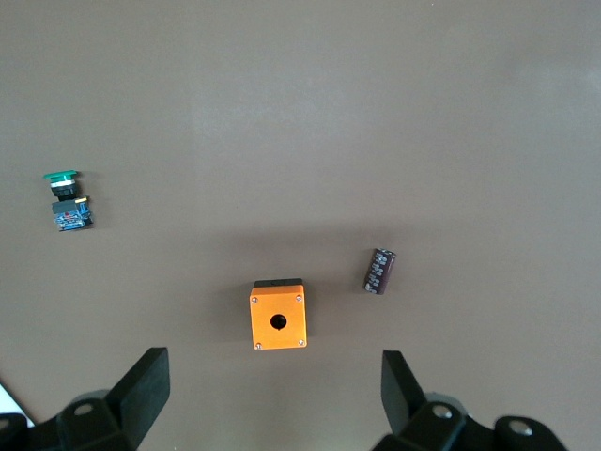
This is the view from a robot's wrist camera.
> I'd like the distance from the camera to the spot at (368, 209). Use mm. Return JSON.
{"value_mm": 522}
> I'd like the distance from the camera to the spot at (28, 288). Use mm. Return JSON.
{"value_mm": 528}
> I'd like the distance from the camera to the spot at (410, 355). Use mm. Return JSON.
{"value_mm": 566}
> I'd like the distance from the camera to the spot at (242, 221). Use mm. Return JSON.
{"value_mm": 520}
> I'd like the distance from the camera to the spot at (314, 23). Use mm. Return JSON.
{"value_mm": 474}
